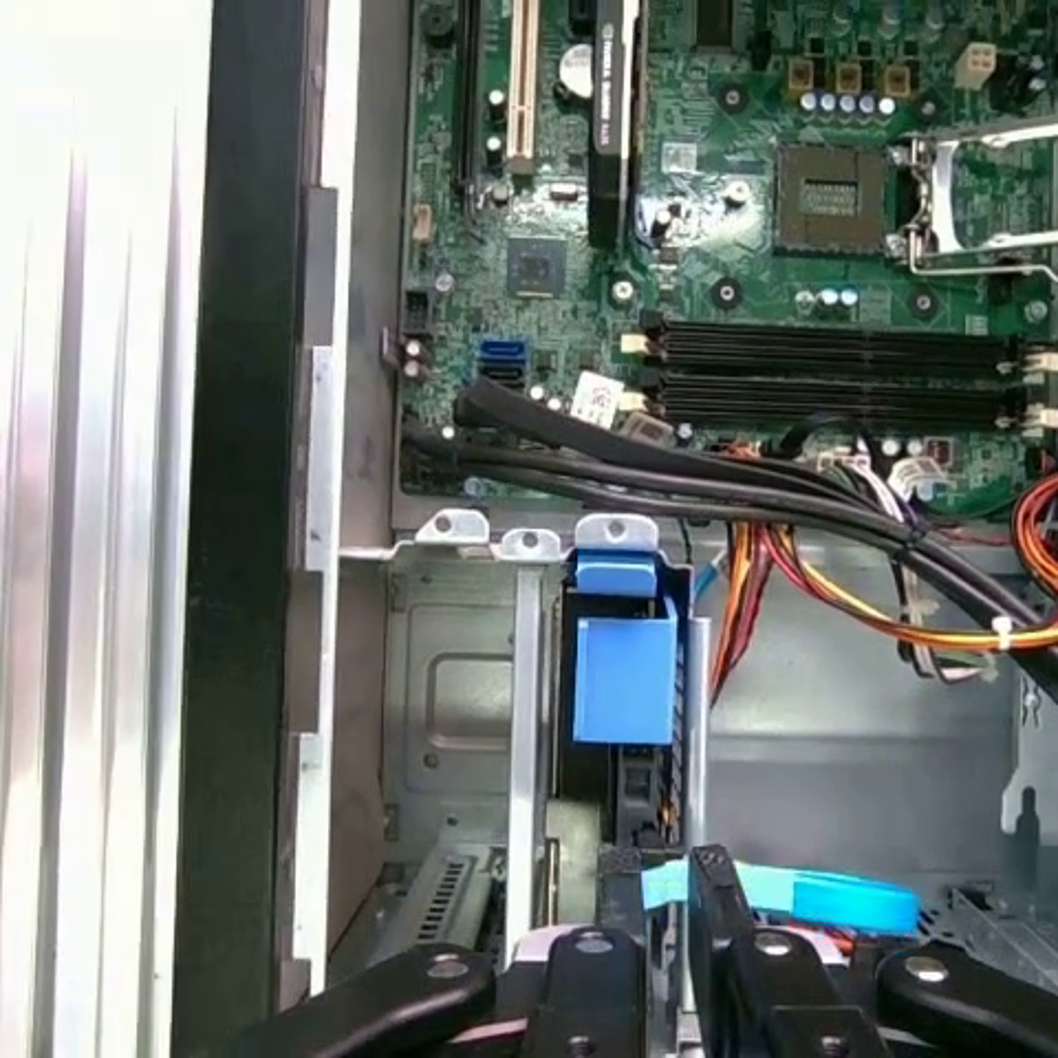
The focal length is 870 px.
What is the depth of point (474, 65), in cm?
31.9
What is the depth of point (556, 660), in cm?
19.1
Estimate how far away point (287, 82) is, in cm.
16.7
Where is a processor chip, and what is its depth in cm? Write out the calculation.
Pixel: (829, 188)
Endpoints: (776, 200), (884, 200)
Size in pixels = 884 - 776 = 108 px
Actual size: about 4.1 cm
Distance = focal length * actual size / size in pixels = 870 * 4.1 / 108 = 33.0 cm
